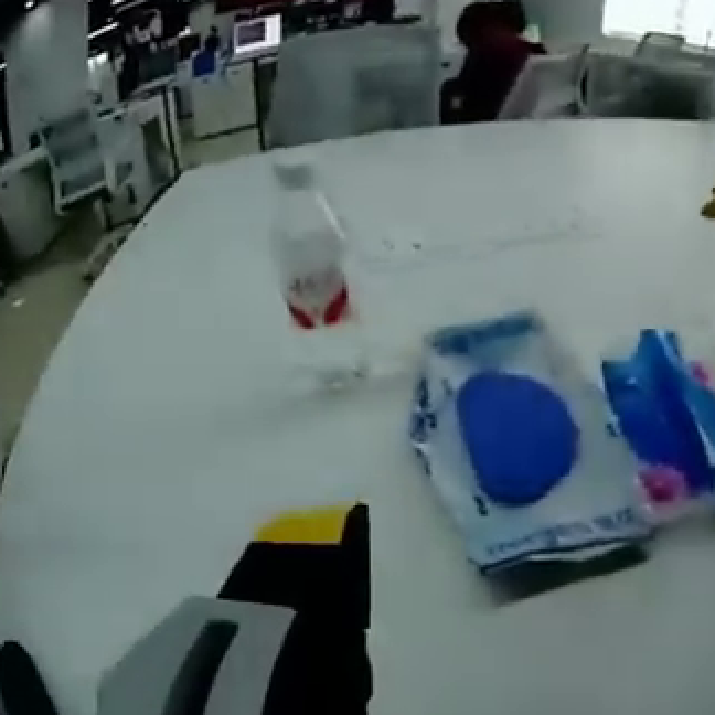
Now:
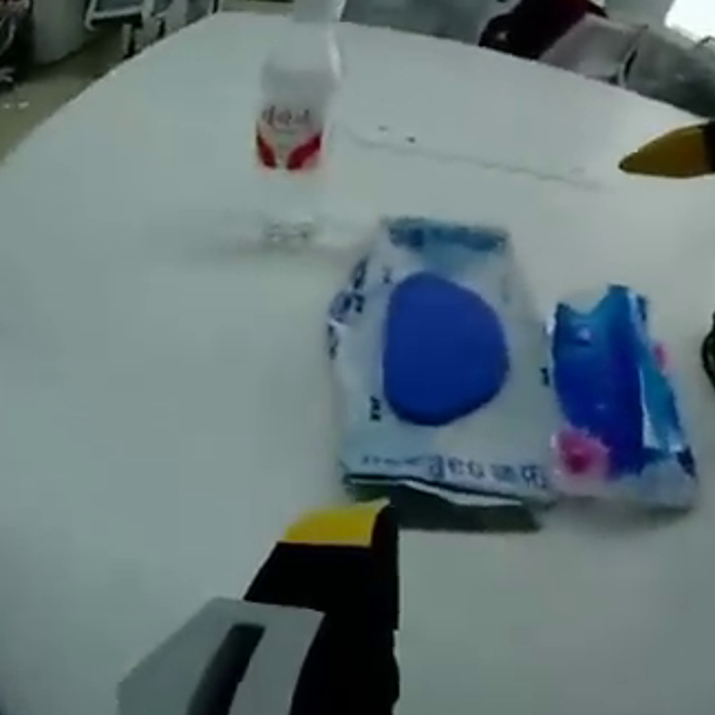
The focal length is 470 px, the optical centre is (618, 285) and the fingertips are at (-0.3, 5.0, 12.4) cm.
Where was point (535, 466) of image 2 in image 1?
[628, 509]
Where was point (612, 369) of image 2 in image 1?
[664, 407]
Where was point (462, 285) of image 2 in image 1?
[513, 373]
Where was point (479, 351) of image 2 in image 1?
[549, 426]
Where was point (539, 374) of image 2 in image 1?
[605, 429]
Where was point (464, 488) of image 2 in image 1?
[578, 546]
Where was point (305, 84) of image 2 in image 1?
[315, 247]
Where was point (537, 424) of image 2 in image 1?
[618, 473]
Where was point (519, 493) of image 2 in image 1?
[623, 535]
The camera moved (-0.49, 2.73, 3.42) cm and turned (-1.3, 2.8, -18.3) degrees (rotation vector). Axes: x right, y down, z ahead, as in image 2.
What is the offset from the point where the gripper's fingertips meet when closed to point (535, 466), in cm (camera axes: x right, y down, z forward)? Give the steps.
In image 1: (628, 509)
Lens distortion: too large to triangulate
Estimated depth: about 22.4 cm
Right of the camera: about -4.2 cm
Down from the camera: about 9.2 cm
From the fingertips = (right, down, depth) - fingertips = (-4.2, 9.2, 22.4) - (-0.3, 5.0, 12.4) = (-3.9, 4.2, 10.0) cm
Between the fingers? no
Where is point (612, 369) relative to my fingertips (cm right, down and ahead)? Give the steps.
In image 1: (664, 407)
Lens distortion: small
With the camera's turn undone = (664, 407) rotated by (1.3, -2.8, 18.3) degrees = (602, 400)
Parallax in y = 400 - 369 = 31 px
Pixels from centre = 400 - 285 = 115 px
Depth = (focal length * move down - pixels from centre * move ahead) / parallax = (470 * 2.73 - 115 * 3.42) / 31 = (1283.1 - 393.3) / 31 = 889.8 / 31 = 28.7 cm
Right of the camera = (x - centre x) * depth / focal length = (612 - 618) * 28.7 / 470 = -0.4 cm
Down from the camera = (y - centre y) * depth / focal length = (369 - 285) * 28.7 / 470 = 5.1 cm
From the fingertips = (right, down, depth) - fingertips = (-0.4, 5.1, 28.7) - (-0.3, 5.0, 12.4) = (-0.1, 0.1, 16.3) cm
Between the fingers? no
